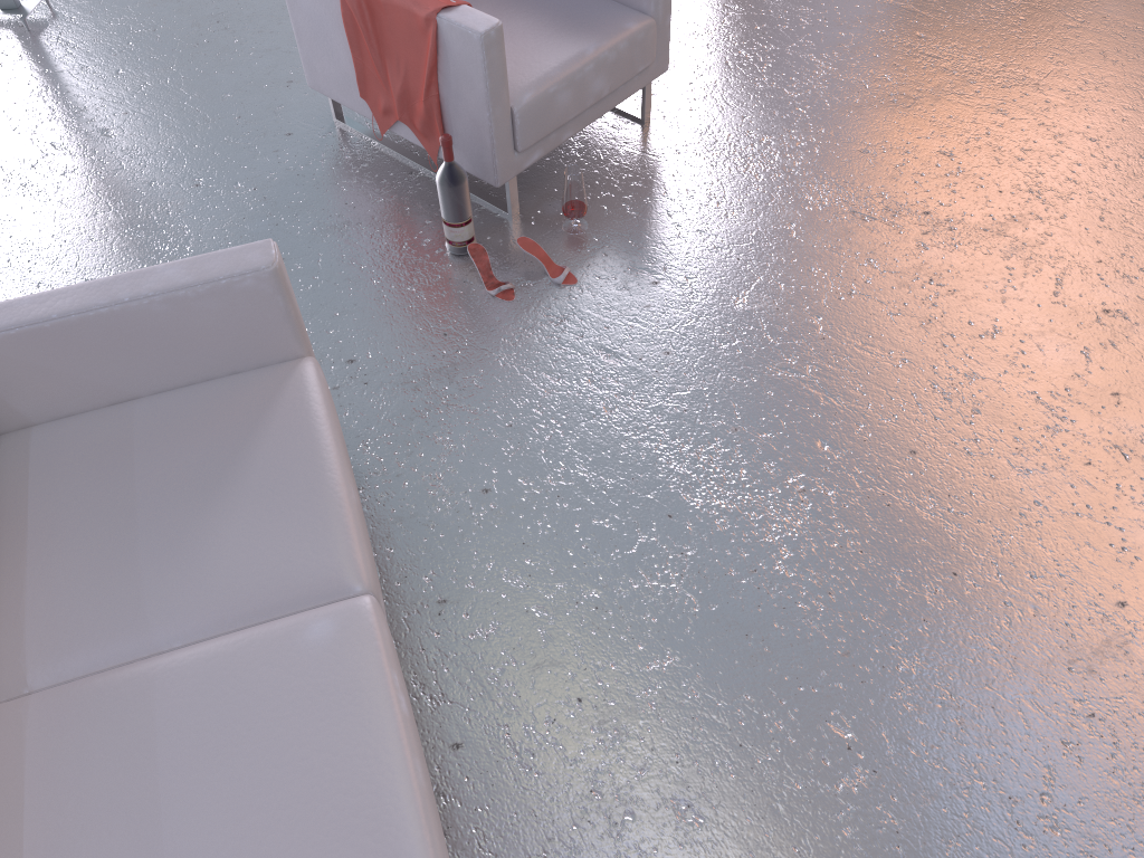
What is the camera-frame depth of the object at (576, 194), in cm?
334.6
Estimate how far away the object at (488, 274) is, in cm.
322.9
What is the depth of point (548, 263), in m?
3.220
